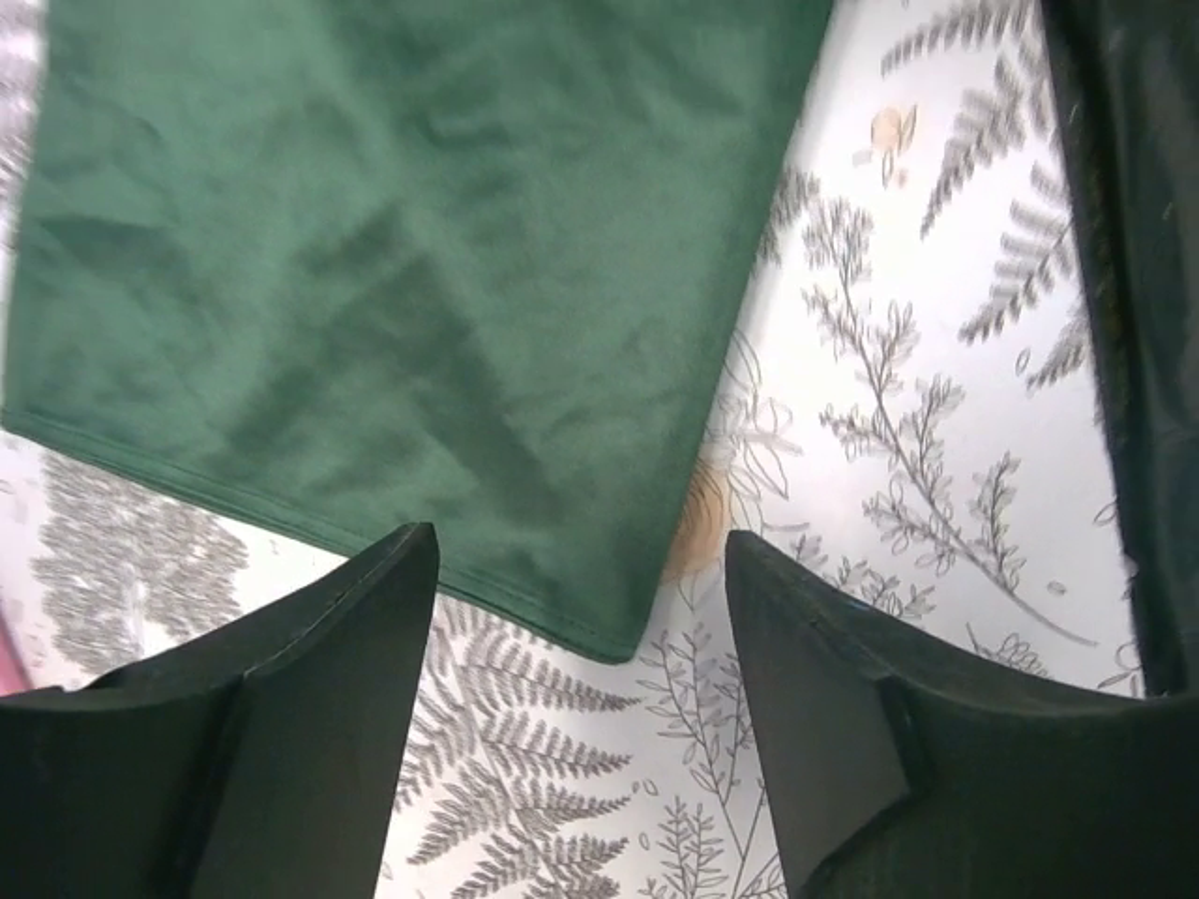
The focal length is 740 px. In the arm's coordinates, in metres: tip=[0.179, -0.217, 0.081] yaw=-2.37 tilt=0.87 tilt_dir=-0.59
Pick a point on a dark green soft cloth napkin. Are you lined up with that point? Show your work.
Dark green soft cloth napkin: at (371, 266)
Where the gripper would land, going straight down: (630, 513)
Error right in the image ≈ -0.079 m
Error up in the image ≈ 0.072 m
Image right, in the arm's axes = (cos(yaw), sin(yaw)) = (cos(-2.37), sin(-2.37)) = (-0.717, -0.697)
Image up, in the arm's axes = (-sin(yaw), cos(yaw)) = (0.697, -0.717)
Move = error right × image right + error up × image up = -0.079 × (-0.717, -0.697) + 0.072 × (0.697, -0.717) = (0.107, 0.003) m
Target = tip + move = (0.179, -0.217) + (0.107, 0.003) = (0.286, -0.214) m
Distance to move = √(0.107² + 0.003²) = 0.107 m
Lined up (within 0.02 m)? 0.107 ≥ 0.02, so no
